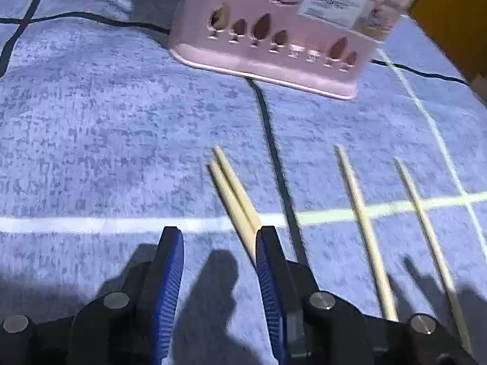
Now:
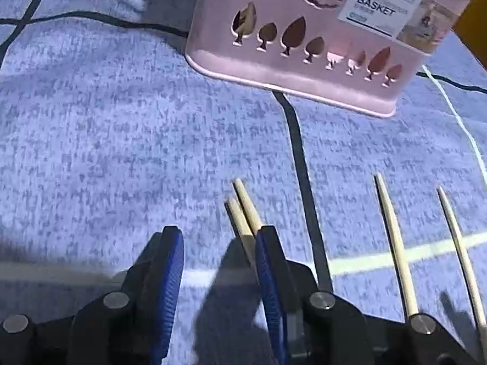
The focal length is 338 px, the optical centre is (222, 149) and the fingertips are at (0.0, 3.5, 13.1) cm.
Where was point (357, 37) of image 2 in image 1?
[316, 29]
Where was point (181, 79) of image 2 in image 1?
[166, 68]
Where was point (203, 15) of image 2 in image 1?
[183, 14]
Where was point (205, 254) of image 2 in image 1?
[192, 206]
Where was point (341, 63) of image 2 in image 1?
[303, 52]
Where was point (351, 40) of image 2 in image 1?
[310, 32]
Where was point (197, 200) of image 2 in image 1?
[183, 163]
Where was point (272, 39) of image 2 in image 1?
[243, 33]
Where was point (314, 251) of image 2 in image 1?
[284, 205]
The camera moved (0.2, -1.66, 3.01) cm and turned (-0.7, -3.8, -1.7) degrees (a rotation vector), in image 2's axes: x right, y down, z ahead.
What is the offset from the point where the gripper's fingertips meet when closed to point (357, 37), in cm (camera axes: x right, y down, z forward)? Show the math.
Match in image 1: (316, 29)
Lens distortion: too large to triangulate
Estimated depth ≈ 16.6 cm
Right of the camera ≈ 7.3 cm
Down from the camera ≈ -6.1 cm
From the fingertips = (right, down, depth) − fingertips = (7.3, -6.1, 16.6) − (0.0, 3.5, 13.1) = (7.3, -9.6, 3.5) cm
Between the fingers? no
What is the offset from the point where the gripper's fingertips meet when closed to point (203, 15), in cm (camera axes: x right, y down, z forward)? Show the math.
Match in image 1: (183, 14)
Lens distortion: small
Without the rotation = (183, 14) rotated by (0.7, 3.8, 1.7) degrees = (210, 9)
Parallax in x = 210 − 203 = 7 px, too small to triangulate
Estimated depth ≈ 17.3 cm
Right of the camera ≈ -1.0 cm
Down from the camera ≈ -7.3 cm
From the fingertips = (right, down, depth) − fingertips = (-1.0, -7.3, 17.3) − (0.0, 3.5, 13.1) = (-1.0, -10.8, 4.2) cm
Between the fingers? no
